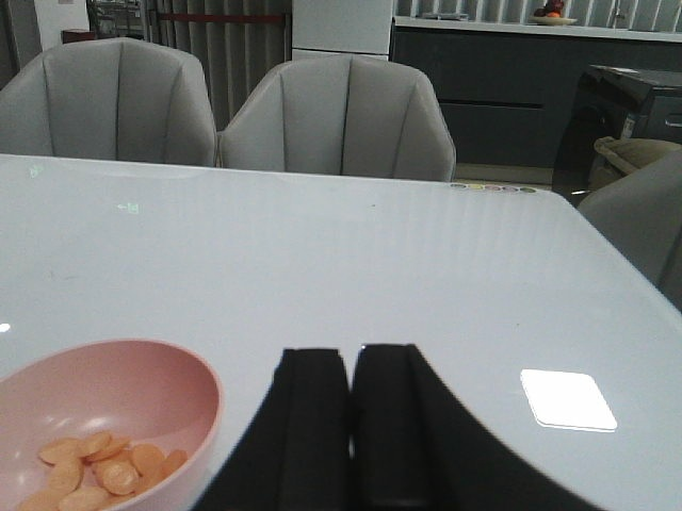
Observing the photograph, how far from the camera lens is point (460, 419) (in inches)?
3.38

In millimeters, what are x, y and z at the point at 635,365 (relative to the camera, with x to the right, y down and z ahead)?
(250, 103, 444)

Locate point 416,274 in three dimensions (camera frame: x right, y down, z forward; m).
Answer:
(0.085, 0.034, 0.570)

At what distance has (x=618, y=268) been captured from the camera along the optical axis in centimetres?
61.5

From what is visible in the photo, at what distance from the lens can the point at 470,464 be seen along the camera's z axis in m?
0.073

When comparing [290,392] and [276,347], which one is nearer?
[290,392]

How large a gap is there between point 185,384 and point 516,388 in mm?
246

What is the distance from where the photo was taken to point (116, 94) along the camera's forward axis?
1.167m

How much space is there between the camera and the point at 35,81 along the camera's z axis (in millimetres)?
1106

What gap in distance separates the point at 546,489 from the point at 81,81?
1.278 metres

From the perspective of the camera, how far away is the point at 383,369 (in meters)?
0.110

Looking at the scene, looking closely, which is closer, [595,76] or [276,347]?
[276,347]

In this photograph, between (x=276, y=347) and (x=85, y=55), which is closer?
(x=276, y=347)

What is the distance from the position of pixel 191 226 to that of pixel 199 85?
56.4 cm

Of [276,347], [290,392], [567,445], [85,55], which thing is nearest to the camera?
[290,392]

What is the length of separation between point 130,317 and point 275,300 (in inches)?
5.09

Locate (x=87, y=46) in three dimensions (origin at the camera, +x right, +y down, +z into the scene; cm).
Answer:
(-54.2, -42.7, 114.7)

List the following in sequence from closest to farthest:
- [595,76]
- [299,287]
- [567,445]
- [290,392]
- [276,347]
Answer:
[290,392]
[567,445]
[276,347]
[299,287]
[595,76]

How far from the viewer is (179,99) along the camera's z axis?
1.103 meters

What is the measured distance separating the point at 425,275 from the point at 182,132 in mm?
722

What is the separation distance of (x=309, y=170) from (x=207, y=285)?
26.30 inches

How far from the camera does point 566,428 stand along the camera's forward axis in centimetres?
36.9

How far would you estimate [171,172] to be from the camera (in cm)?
84.4
